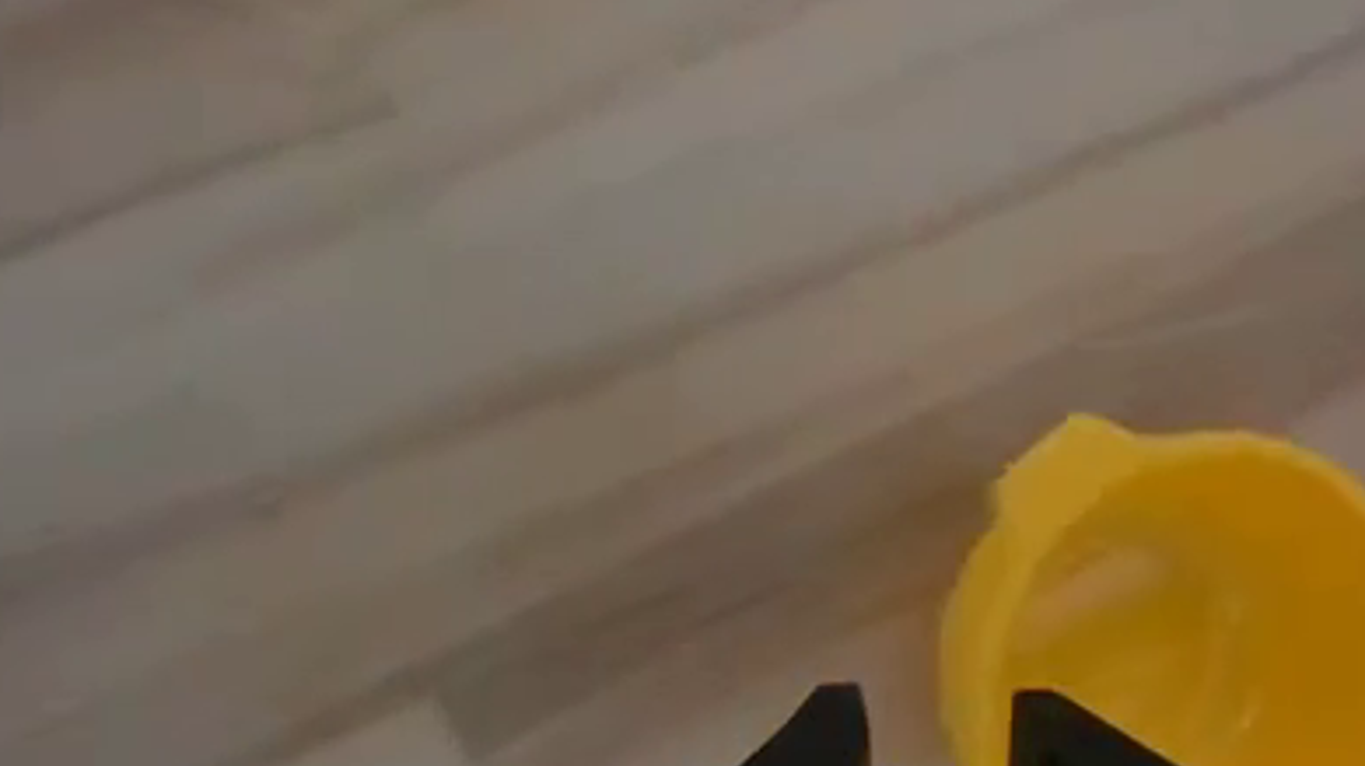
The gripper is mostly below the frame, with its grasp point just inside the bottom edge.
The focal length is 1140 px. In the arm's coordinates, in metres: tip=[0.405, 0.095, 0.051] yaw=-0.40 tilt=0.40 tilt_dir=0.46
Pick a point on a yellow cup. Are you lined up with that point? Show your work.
Yellow cup: at (1188, 578)
Going straight down, the gripper lands at: (816, 662)
Offset right in the image ≈ 0.056 m
Offset up in the image ≈ 0.012 m
Image right, in the arm's axes = (cos(yaw), sin(yaw)) = (cos(-0.40), sin(-0.40)) = (0.921, -0.389)
Image up, in the arm's axes = (-sin(yaw), cos(yaw)) = (0.389, 0.921)
Move = offset right × image right + offset up × image up = 0.056 × (0.921, -0.389) + 0.012 × (0.389, 0.921) = (0.056, -0.011) m
Goal = tip + move = (0.405, 0.095) + (0.056, -0.011) = (0.461, 0.084) m
Distance to move = √(0.056² + (-0.011)²) = 0.057 m
Lined up (within 0.02 m)? 0.057 ≥ 0.02, so no
